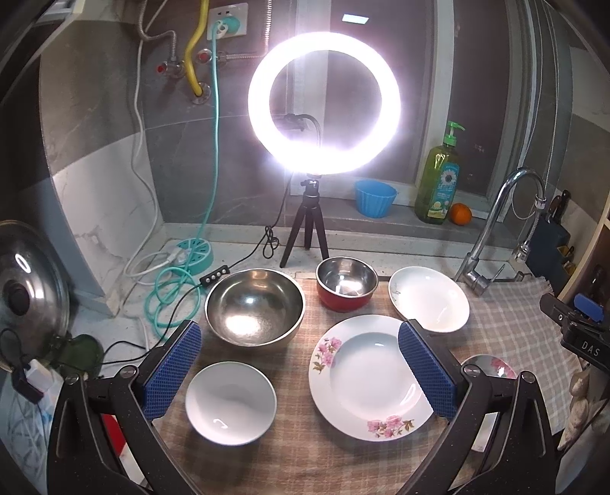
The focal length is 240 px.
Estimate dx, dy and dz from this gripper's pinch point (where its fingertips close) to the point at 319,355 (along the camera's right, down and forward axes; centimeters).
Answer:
(2.7, 11.2, 17.6)

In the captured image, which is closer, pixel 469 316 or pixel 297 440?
pixel 297 440

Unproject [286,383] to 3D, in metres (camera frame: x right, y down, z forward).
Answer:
(-0.020, 0.188, 0.297)

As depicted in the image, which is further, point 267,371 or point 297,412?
point 267,371

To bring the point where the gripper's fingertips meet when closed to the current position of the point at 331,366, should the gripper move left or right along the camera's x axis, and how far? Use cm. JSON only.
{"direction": "right", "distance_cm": 4.4}

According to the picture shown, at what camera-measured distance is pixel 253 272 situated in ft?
1.237

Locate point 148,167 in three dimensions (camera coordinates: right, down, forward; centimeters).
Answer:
(-39.3, -21.8, 48.6)

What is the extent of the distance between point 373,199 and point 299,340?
1.198 feet

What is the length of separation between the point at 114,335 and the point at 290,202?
54.3 cm

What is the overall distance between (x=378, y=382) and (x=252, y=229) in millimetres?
454

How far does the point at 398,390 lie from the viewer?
274 mm

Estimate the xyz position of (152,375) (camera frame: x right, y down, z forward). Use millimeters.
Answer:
(-53, 44, 63)

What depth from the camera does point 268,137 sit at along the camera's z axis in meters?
0.345

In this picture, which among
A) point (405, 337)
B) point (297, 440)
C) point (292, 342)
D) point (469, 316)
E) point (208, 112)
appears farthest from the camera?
point (208, 112)

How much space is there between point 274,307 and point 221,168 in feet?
1.147

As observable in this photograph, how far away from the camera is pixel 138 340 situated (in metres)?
0.348

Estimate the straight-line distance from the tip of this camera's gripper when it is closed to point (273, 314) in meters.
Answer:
0.236

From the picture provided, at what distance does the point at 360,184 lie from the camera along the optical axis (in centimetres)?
59.4

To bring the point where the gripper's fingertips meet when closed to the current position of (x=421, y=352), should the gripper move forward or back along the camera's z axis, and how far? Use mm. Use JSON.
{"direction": "back", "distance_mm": 50}

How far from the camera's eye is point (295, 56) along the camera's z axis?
26.5cm

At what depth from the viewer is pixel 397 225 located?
565mm

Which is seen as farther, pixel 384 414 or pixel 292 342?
pixel 292 342

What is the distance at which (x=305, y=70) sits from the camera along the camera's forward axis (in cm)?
43.2

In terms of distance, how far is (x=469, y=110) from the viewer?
46.5 centimetres

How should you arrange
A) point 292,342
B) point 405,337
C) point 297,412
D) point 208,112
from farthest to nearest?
point 208,112 > point 292,342 > point 297,412 > point 405,337

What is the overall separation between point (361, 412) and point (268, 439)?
0.128 metres

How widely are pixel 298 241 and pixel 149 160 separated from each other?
455 millimetres
